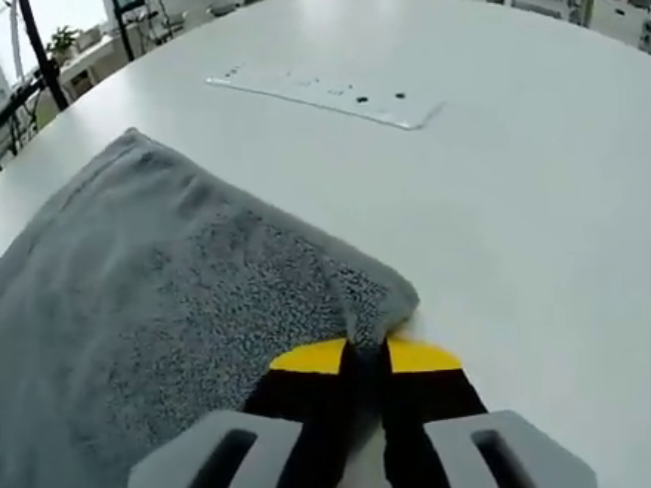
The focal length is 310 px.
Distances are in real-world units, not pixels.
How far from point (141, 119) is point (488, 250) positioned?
38.4 centimetres

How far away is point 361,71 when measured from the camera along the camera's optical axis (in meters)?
0.285

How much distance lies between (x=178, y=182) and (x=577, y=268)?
0.846ft

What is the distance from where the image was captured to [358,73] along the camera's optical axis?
28.3 centimetres

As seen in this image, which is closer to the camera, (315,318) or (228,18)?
(315,318)

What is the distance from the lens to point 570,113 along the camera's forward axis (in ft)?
0.659

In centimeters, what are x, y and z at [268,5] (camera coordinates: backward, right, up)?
(-66.5, -17.5, 63.8)

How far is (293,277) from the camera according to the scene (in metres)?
0.142

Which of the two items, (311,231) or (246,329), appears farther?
(311,231)

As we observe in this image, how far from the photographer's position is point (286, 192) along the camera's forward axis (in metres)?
0.191

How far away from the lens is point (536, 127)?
0.194 meters

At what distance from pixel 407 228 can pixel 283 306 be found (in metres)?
0.076

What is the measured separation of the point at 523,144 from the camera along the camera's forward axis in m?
0.186

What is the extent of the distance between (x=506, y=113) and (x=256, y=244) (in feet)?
0.714

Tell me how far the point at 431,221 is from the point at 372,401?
9.8 cm

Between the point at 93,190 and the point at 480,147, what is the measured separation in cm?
32.7

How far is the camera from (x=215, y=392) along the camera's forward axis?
115 mm

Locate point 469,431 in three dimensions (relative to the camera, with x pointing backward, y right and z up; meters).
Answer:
(-0.058, 0.031, -0.045)

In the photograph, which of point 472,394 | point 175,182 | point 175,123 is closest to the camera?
point 472,394

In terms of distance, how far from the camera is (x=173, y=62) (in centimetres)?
44.9

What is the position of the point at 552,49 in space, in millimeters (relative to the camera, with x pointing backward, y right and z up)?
(-293, 319, 267)

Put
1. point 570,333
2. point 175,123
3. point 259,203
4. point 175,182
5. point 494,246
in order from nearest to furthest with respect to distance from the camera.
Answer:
point 570,333 < point 494,246 < point 259,203 < point 175,182 < point 175,123

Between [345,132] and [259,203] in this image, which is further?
[345,132]
